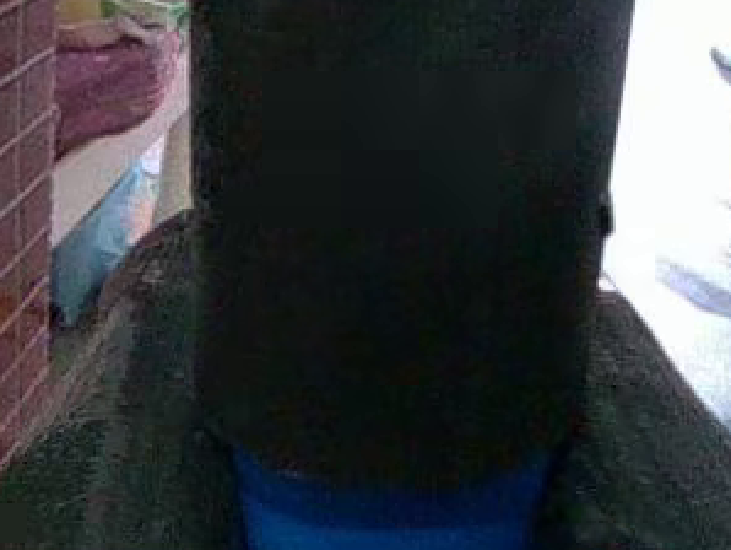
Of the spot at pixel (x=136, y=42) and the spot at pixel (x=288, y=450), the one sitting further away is the spot at pixel (x=136, y=42).
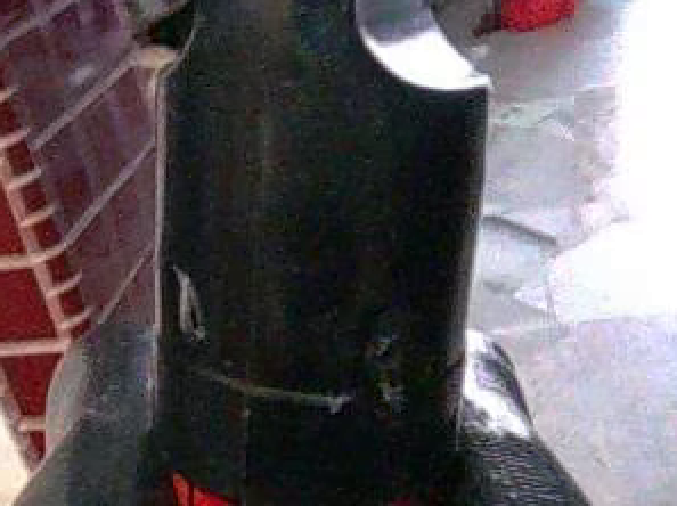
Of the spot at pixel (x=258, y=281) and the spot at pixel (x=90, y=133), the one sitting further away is the spot at pixel (x=90, y=133).
